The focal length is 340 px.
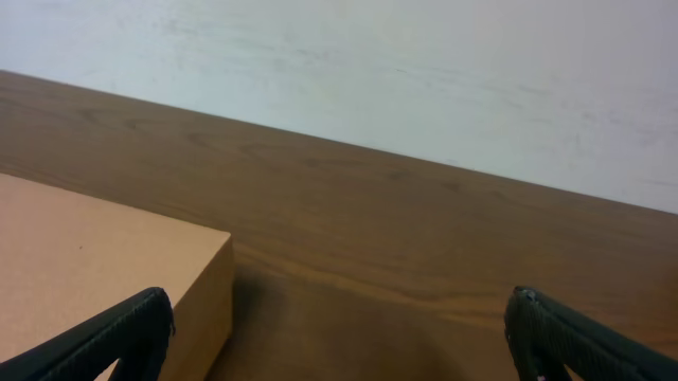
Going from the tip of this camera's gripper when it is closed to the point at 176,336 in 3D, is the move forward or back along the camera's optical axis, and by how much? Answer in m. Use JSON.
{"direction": "forward", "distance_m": 0.079}

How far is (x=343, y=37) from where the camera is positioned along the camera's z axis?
53.6cm

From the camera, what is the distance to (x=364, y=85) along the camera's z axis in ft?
1.855

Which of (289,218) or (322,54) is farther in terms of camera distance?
(322,54)

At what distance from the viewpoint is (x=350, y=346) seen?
10.79 inches

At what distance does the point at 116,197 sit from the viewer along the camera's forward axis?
0.391 metres

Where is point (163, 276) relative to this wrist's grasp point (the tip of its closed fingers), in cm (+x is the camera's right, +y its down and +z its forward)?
(-9.0, 1.1, 8.4)

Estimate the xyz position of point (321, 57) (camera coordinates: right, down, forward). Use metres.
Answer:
(-0.023, -0.213, 0.557)

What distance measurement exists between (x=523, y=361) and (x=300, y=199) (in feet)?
1.221

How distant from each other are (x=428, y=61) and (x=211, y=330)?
0.480m

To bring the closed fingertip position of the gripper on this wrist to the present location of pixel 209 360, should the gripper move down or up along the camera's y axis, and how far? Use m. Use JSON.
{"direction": "down", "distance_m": 0.082}

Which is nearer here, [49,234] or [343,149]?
[49,234]

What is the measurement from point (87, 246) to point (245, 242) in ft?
0.588

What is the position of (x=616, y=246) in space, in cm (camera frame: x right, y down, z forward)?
(38.1, 7.8, 46.3)

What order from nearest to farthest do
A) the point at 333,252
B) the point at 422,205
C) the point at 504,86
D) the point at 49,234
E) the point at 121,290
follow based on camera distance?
the point at 121,290, the point at 49,234, the point at 333,252, the point at 422,205, the point at 504,86

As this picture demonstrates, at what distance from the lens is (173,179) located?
1.439ft

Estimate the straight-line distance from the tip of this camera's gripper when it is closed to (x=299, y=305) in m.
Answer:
0.220

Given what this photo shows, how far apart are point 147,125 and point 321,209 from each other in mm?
345

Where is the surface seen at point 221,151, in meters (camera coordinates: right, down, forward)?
(-0.173, -0.056, 0.523)

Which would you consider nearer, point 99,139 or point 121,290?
point 121,290

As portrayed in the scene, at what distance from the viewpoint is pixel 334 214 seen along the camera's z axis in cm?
42.8

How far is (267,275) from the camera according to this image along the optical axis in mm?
325

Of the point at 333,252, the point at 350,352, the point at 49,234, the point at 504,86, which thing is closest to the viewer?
the point at 49,234

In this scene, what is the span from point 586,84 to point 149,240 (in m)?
0.603

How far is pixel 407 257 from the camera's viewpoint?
378mm

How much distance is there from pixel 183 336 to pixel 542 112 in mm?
576

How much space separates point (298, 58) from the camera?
1.849 feet
